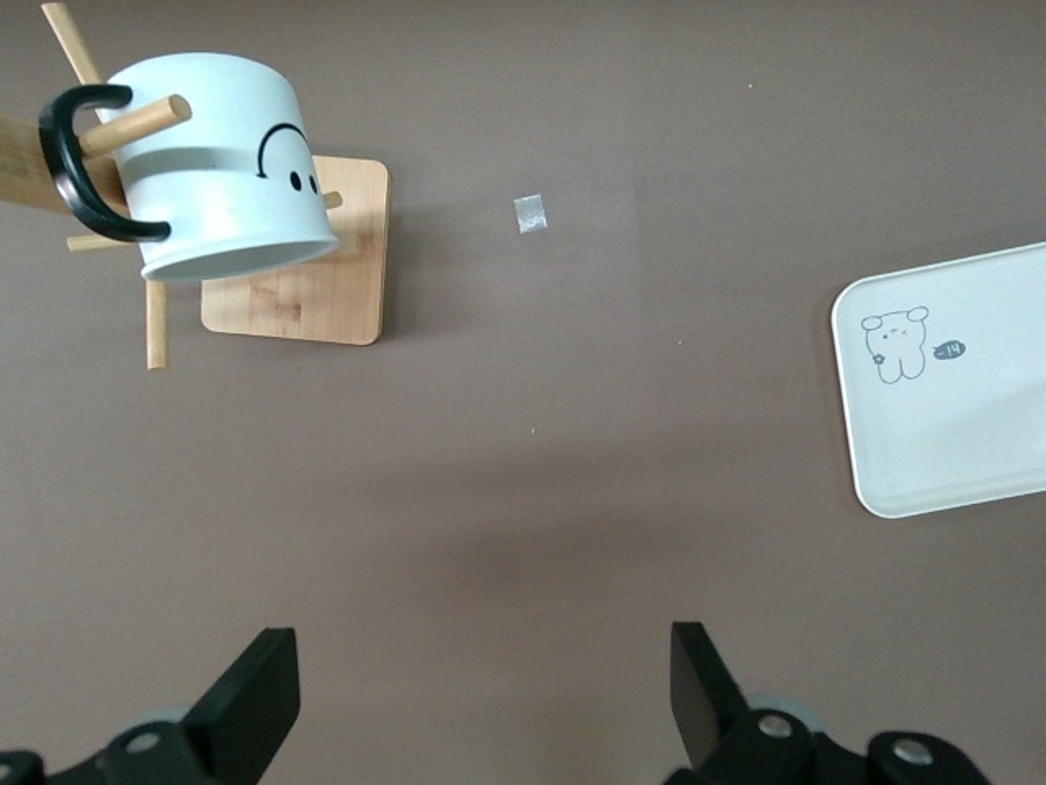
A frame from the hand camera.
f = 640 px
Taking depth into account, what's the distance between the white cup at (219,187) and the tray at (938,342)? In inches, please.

Around 22.7in

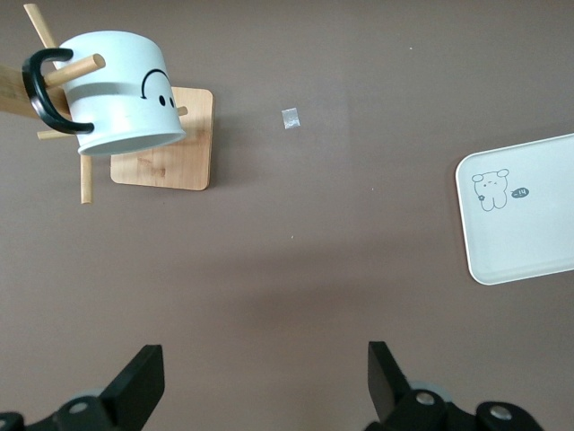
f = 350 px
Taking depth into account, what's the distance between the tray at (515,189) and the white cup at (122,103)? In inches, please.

Around 22.7in

